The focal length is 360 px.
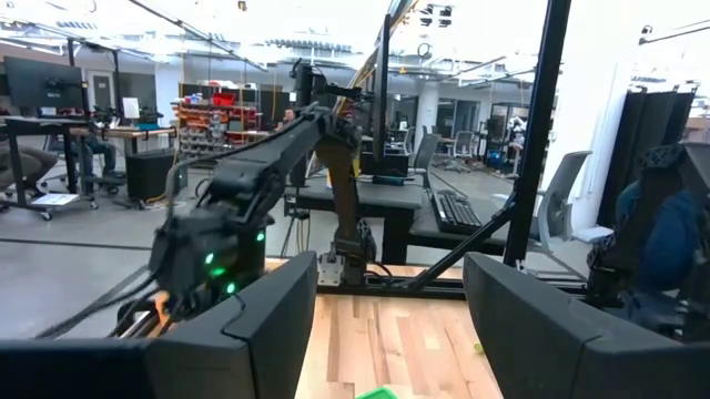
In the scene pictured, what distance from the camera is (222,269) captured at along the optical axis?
350 millimetres

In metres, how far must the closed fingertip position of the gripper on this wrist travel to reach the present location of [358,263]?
0.643

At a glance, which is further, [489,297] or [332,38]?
[332,38]

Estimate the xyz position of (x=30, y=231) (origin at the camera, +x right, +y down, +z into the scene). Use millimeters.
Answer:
(-2614, 225, 2840)

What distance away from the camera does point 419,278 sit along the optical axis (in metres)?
0.752

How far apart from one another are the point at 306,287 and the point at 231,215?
28.8 centimetres

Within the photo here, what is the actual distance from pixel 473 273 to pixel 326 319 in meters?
0.572

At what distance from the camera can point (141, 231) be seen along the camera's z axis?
3.052 m

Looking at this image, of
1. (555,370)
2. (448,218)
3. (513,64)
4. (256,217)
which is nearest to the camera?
(555,370)

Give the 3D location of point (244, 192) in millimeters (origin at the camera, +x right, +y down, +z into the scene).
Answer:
(-116, -11, 367)

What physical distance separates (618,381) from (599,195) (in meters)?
3.926

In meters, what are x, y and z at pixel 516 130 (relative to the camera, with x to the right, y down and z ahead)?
(2.109, -0.969, 4.765)

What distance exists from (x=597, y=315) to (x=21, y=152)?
4.241 m

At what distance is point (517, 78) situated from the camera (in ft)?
15.140

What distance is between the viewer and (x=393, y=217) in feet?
3.741

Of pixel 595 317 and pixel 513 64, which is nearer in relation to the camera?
pixel 595 317

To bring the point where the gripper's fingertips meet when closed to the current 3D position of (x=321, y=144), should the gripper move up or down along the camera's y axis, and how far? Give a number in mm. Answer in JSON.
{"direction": "up", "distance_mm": 113}

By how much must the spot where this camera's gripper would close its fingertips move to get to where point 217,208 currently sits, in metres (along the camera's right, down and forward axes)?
(-0.149, -0.013, 0.246)

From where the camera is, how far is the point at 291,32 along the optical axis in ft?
14.190

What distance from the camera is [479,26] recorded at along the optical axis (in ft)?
14.076

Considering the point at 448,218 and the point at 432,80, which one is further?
the point at 432,80

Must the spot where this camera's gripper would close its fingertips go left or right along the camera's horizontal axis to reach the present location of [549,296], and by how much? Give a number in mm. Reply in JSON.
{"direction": "right", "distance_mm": 30}

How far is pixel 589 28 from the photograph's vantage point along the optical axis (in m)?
3.133

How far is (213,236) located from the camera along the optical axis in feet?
1.089

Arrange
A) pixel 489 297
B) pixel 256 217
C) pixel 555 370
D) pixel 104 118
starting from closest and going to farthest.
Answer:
pixel 555 370 → pixel 489 297 → pixel 256 217 → pixel 104 118

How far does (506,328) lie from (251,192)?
32.1 centimetres

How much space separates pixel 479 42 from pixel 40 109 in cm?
463.1
